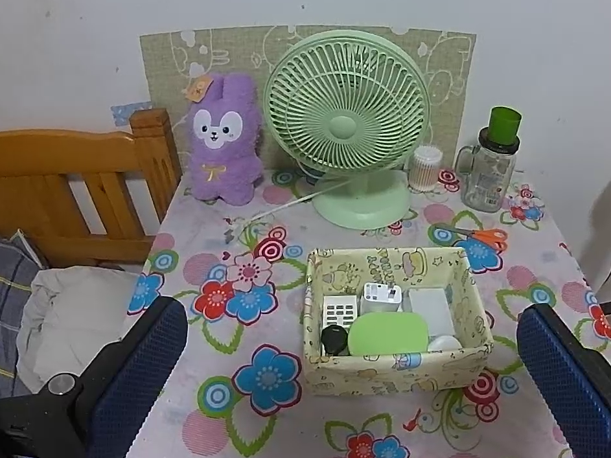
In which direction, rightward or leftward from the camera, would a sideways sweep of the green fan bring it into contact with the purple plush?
leftward
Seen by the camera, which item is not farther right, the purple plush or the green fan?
the purple plush
